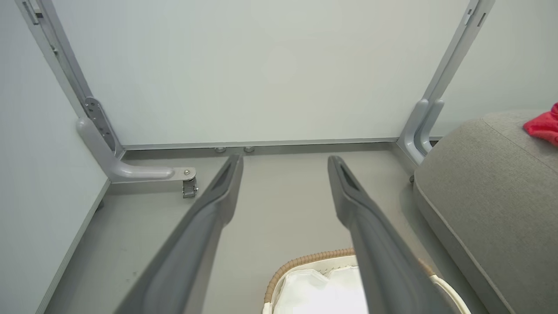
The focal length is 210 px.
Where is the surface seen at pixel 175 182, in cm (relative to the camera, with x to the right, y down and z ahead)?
(-30.9, 9.9, 63.0)

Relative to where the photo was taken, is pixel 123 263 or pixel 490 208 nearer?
pixel 490 208

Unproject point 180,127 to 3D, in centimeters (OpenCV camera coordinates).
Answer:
(-28.3, -6.3, 60.9)

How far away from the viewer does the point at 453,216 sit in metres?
0.450

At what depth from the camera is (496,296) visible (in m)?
0.366

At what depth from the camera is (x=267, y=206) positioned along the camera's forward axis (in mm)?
595

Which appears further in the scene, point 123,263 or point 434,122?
point 434,122

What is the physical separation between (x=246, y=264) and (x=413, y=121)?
2.229 feet

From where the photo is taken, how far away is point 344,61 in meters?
0.556

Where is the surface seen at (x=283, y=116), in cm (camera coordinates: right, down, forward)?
(1.3, -10.0, 63.7)

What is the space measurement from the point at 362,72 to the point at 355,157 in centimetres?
32.0

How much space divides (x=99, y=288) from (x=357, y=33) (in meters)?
0.806

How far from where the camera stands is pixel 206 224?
7.0 centimetres

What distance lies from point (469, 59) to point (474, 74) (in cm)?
7.3

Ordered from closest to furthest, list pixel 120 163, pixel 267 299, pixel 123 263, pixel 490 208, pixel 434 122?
pixel 267 299 < pixel 490 208 < pixel 123 263 < pixel 120 163 < pixel 434 122

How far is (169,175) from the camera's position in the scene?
0.556m

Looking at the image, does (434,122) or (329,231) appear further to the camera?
(434,122)

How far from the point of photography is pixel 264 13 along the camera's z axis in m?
0.458

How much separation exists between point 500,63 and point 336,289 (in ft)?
2.713

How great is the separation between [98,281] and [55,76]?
414mm

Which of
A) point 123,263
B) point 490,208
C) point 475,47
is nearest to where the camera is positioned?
point 490,208

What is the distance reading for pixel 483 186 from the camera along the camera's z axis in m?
0.390

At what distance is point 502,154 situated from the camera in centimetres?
37.3
